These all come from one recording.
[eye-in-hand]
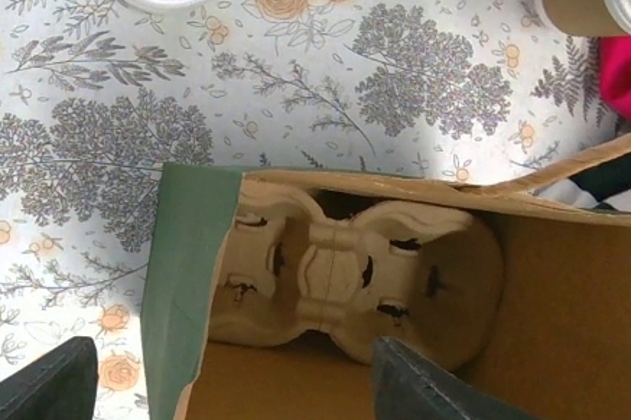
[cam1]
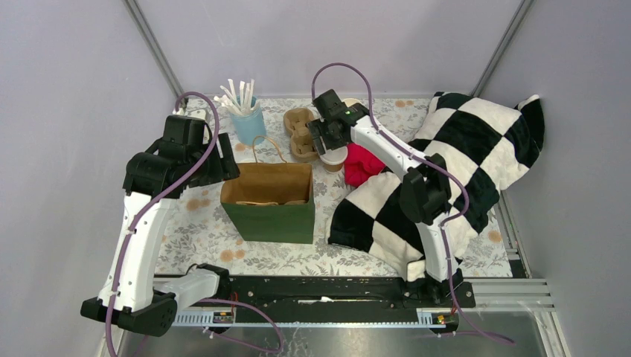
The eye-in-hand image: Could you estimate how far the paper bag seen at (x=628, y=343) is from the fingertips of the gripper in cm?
21.6 centimetres

